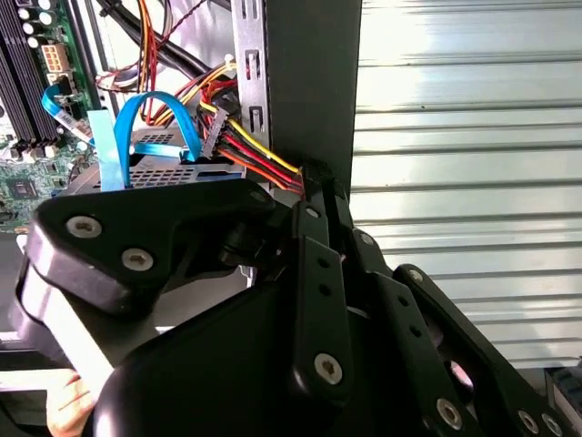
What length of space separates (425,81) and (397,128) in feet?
0.151

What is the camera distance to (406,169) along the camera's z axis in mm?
357

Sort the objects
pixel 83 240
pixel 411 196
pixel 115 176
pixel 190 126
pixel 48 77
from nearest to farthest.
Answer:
pixel 83 240 < pixel 115 176 < pixel 190 126 < pixel 48 77 < pixel 411 196

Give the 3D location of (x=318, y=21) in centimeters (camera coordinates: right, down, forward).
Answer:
(1.1, -7.3, 13.4)

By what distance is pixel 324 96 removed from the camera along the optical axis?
148 millimetres

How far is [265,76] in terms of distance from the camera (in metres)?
0.146

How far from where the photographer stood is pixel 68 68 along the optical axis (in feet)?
0.922

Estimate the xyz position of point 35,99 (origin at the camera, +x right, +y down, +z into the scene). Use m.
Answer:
(-0.206, -0.095, 0.289)

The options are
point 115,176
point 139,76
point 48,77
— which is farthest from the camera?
point 48,77

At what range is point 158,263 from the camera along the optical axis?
0.242 ft

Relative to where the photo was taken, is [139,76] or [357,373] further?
[139,76]

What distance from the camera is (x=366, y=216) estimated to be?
0.384 metres

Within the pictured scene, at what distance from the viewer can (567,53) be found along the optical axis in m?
0.305

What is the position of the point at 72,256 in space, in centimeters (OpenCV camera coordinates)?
(-4.0, 0.7, 6.6)

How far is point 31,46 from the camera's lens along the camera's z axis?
0.266 metres

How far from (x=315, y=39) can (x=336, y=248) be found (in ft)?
0.262

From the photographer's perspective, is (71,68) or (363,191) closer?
(71,68)

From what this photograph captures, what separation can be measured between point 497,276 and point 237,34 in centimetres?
42.2

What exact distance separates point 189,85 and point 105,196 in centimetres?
18.1

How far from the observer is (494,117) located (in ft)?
1.091

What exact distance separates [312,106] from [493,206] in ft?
1.023

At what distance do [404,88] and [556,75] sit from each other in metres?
0.135
